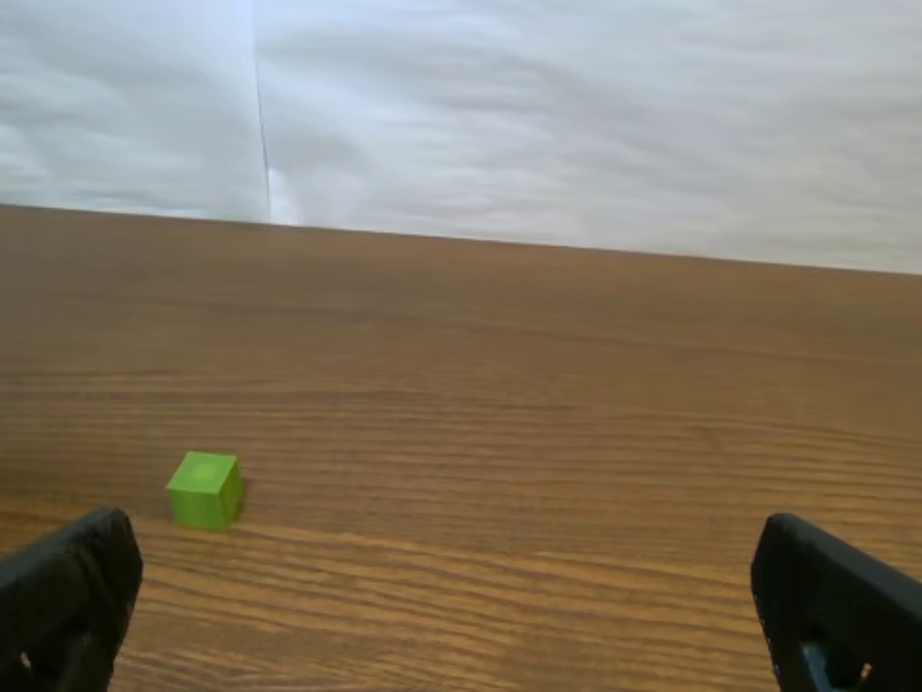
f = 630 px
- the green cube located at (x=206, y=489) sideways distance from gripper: left by 117 mm
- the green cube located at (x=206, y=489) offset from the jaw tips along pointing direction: 159 mm
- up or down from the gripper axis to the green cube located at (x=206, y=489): down
